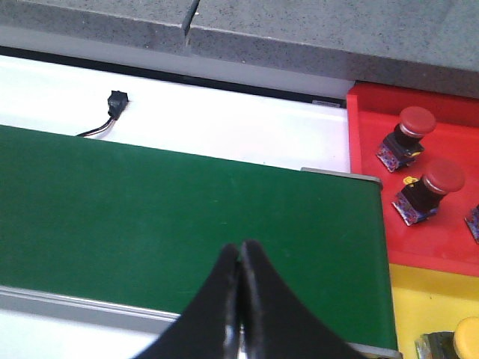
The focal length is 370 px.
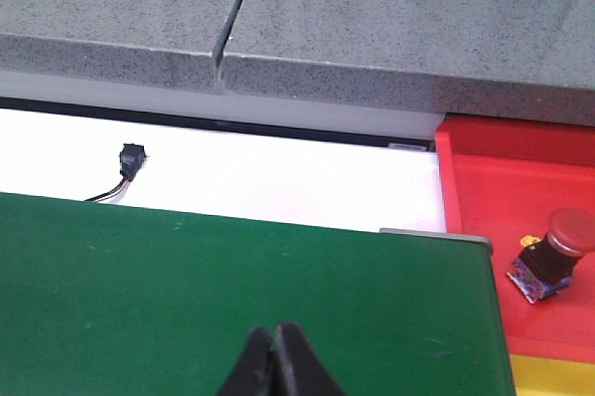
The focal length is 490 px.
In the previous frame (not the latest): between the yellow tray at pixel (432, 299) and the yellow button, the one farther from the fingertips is the yellow tray.
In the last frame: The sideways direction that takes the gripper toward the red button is right.
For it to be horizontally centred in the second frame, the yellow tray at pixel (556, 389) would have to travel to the left.
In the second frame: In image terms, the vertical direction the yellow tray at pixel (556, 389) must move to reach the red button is up.
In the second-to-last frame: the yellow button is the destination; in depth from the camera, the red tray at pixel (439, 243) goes closer
